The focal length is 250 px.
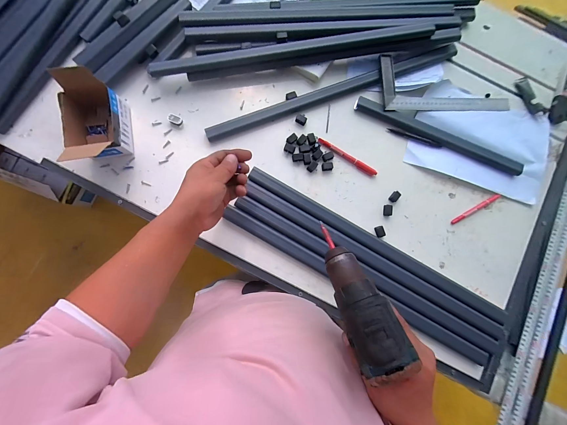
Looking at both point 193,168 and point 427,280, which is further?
point 427,280

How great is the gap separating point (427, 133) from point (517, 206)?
240 millimetres

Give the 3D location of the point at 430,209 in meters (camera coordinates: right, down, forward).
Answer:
(0.308, -0.007, 0.528)

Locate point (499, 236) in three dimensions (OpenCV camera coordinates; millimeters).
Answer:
(444, 50, 515)

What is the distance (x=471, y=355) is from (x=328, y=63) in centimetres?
65.3

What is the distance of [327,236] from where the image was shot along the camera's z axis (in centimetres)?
32.7

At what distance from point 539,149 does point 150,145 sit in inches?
31.81

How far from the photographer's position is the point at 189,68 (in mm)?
492

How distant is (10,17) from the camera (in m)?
0.506

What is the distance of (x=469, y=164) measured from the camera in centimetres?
53.8

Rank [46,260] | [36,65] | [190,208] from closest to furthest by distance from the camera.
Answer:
[190,208], [36,65], [46,260]

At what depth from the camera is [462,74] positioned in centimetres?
55.4

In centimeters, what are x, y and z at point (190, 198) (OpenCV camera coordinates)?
(-12.2, -1.8, 33.1)

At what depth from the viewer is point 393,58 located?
1.749ft

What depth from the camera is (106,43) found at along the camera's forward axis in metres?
0.512

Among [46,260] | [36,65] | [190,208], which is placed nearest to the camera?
[190,208]

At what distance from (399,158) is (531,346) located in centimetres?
50.0

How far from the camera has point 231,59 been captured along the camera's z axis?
0.501 metres

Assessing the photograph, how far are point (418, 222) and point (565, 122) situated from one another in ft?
1.298

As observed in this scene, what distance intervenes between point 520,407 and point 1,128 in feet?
3.894

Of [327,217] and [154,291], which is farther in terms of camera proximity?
[327,217]

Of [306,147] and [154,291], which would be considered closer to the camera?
[154,291]

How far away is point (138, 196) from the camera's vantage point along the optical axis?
492 millimetres
